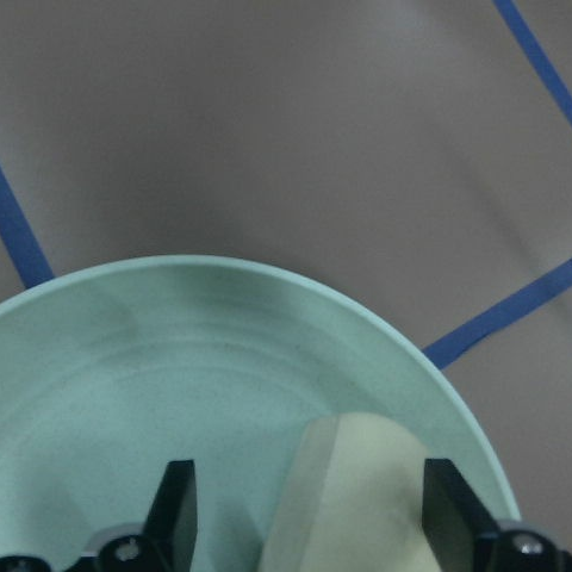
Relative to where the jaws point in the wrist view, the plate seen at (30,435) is 12 mm up.
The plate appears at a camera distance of 167 mm.
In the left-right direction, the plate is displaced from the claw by 83 mm to the left.
